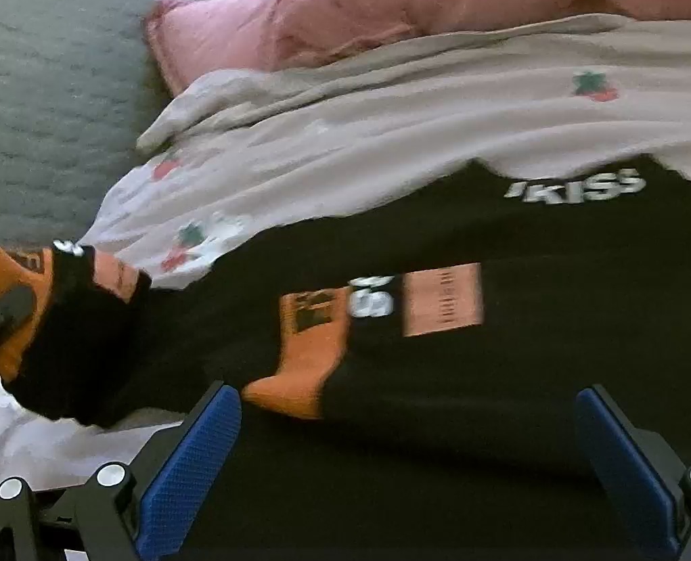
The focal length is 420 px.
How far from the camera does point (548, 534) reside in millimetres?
124

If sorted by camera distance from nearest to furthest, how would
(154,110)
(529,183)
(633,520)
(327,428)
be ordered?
(633,520)
(327,428)
(529,183)
(154,110)

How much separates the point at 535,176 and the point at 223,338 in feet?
0.805

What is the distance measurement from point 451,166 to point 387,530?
25.8 centimetres

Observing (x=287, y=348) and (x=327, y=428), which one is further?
(x=287, y=348)

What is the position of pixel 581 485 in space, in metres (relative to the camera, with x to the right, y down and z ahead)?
(0.092, 0.084, 0.133)

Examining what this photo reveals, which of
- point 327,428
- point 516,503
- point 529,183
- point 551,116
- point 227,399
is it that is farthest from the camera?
point 551,116

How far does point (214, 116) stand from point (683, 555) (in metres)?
0.673

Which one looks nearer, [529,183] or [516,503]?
[516,503]

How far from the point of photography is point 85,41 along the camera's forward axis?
1.885 feet

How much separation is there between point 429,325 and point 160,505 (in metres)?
0.175

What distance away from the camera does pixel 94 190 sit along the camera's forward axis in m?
0.631

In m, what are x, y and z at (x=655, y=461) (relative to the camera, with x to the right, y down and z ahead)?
(0.063, 0.039, 0.063)

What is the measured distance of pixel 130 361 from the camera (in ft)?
0.951

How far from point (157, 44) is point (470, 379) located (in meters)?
0.840

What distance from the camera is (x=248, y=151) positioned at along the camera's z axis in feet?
1.618

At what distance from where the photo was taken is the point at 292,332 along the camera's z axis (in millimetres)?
258

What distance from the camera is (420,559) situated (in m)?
0.135

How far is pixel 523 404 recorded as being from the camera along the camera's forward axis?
0.160m

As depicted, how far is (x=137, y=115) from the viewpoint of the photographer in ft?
2.238

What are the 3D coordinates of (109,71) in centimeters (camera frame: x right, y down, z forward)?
(-46.3, -38.4, 62.5)

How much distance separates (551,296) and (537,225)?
0.189 feet
